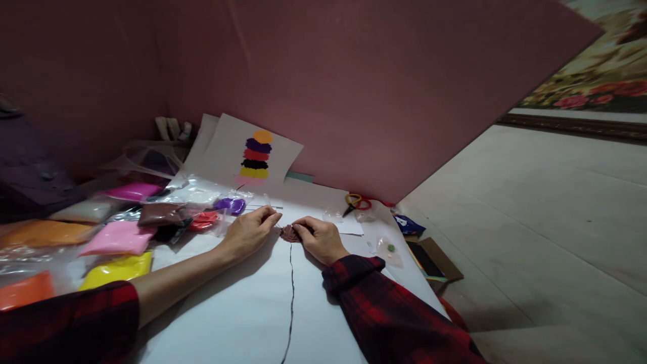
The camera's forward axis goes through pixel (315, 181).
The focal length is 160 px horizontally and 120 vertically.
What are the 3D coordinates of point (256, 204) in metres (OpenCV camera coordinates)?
(-0.136, 0.071, 0.368)

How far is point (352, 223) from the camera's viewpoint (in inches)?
16.19

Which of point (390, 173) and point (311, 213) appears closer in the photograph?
point (311, 213)

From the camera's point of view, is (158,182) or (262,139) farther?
(262,139)

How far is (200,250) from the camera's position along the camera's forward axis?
250mm

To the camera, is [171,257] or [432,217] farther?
[432,217]

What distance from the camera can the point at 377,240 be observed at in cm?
38.2

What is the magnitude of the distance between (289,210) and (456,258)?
1481 mm

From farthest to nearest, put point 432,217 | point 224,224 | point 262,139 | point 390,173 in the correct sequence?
point 432,217 → point 390,173 → point 262,139 → point 224,224

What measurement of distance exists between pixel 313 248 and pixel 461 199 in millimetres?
1532

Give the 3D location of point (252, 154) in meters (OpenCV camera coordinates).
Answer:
(-0.176, -0.103, 0.448)

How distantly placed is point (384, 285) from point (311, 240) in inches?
5.27

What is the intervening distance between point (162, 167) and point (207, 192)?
0.129 m

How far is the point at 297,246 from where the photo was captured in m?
0.300

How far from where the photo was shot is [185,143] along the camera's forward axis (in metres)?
0.397

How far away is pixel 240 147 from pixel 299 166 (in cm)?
17.5

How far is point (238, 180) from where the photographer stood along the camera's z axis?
1.370 ft

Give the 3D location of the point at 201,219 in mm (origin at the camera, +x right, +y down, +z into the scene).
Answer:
(-201, 88, 282)

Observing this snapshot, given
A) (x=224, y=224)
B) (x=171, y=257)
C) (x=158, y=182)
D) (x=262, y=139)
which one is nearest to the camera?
(x=171, y=257)

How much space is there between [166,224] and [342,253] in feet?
0.919

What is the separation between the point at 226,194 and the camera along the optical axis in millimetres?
356

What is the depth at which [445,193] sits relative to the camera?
134.9 centimetres

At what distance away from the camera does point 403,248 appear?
0.382 meters
